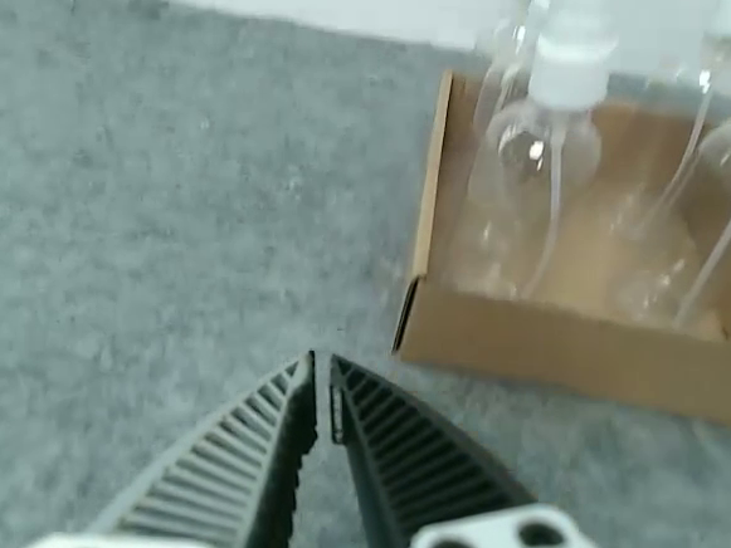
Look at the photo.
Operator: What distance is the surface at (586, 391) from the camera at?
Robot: about 253 mm
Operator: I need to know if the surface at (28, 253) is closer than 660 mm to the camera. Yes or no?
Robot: yes
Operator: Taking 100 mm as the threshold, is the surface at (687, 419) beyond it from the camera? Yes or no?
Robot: yes
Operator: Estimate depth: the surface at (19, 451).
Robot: about 213 mm
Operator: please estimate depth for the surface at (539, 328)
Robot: about 227 mm
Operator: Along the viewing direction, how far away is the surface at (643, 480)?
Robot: about 229 mm
